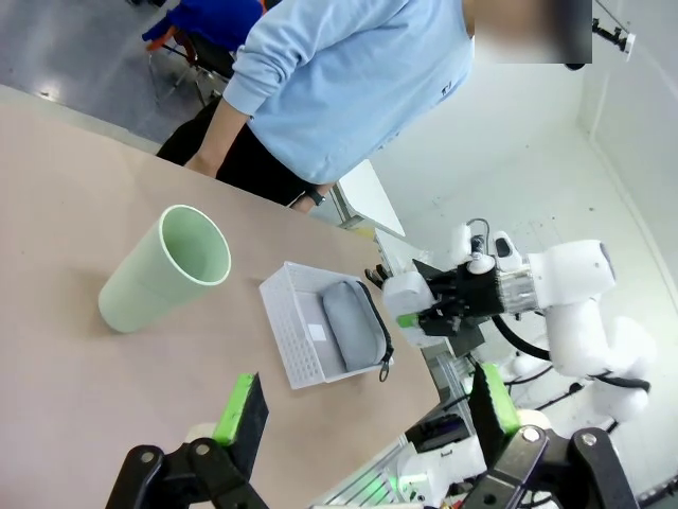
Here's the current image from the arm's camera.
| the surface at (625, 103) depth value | 215.9 cm |
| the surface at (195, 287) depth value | 33.5 cm |
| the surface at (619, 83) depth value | 211.5 cm |
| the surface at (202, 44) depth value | 225.2 cm |
